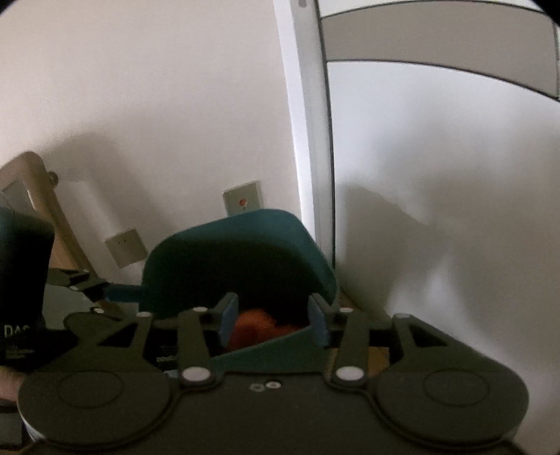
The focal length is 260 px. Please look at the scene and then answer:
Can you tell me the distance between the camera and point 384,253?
0.540 meters

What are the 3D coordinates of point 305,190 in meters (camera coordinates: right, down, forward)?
(0.079, -0.139, 0.651)

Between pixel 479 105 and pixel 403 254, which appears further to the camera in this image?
pixel 403 254

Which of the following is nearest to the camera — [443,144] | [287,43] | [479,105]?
[479,105]

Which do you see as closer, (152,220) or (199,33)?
(199,33)

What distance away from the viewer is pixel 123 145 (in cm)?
45.4

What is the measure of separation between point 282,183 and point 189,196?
231 mm

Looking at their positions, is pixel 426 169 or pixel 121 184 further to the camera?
pixel 121 184

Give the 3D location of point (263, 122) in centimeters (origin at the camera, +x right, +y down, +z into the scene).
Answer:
(-2.4, -27.5, 54.5)

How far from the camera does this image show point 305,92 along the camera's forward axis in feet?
1.560

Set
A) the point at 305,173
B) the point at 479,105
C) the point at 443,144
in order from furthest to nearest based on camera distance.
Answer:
the point at 305,173 > the point at 443,144 > the point at 479,105

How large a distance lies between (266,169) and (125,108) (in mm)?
356

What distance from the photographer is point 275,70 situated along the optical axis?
48.3 centimetres

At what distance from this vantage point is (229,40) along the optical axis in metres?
0.414

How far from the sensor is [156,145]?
485mm

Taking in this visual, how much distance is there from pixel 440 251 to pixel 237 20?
59.2cm

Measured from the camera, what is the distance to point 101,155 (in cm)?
44.3

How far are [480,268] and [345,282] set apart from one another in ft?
1.544

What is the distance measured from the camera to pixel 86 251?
53.5 cm

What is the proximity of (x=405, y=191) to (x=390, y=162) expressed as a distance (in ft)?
0.196

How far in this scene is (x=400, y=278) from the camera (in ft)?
1.677

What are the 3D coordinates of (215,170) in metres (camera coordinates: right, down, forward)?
(-0.131, -0.169, 0.567)

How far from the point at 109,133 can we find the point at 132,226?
0.223 meters
